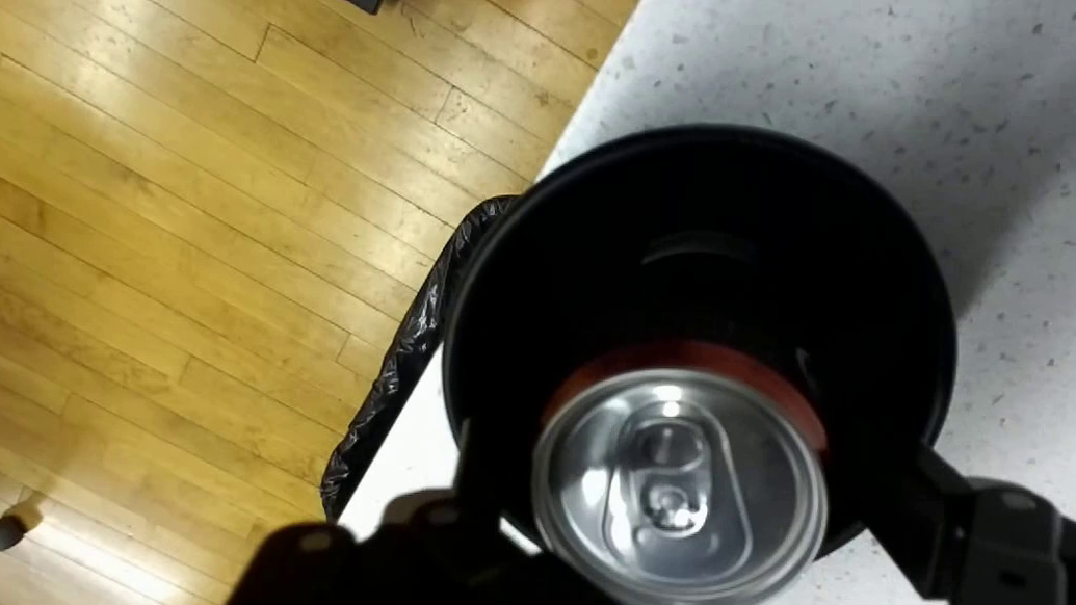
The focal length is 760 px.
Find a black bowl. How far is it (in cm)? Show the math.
Location: (706, 232)
Endpoints: (443, 363), (930, 256)
Apparent span = sqrt((930 - 443)^2 + (363 - 256)^2) = 499 px
Actual span ≈ 11.3 cm
Distance = focal length * actual span / apparent span = 760 * 11.3 / 499 = 17.2 cm
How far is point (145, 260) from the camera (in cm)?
115.0
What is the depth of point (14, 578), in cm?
142.5
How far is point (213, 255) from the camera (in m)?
1.136
